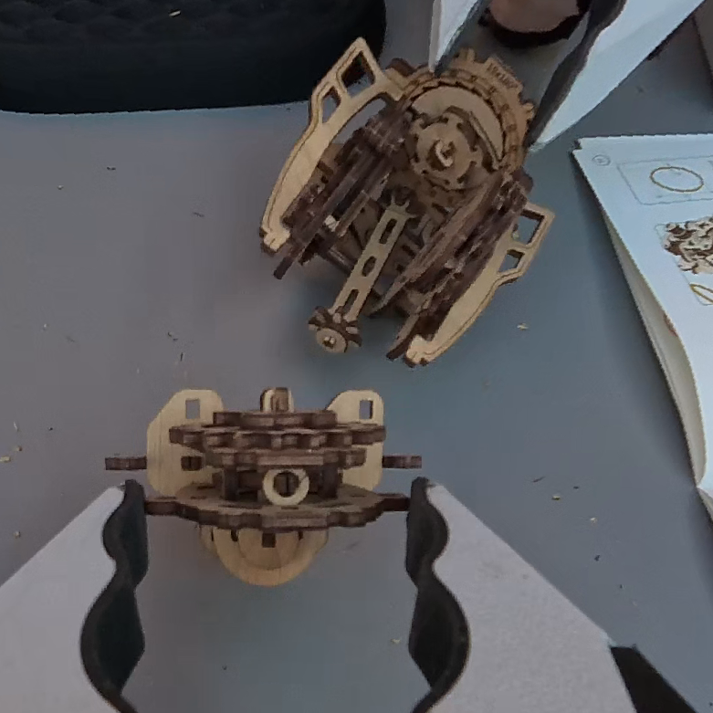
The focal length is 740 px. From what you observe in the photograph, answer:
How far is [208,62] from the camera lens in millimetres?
310

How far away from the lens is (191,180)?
294 millimetres

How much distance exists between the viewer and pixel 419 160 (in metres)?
0.241

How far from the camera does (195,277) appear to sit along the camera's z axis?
10.47 inches

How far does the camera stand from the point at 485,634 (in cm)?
9.0

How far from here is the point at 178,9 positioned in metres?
0.320
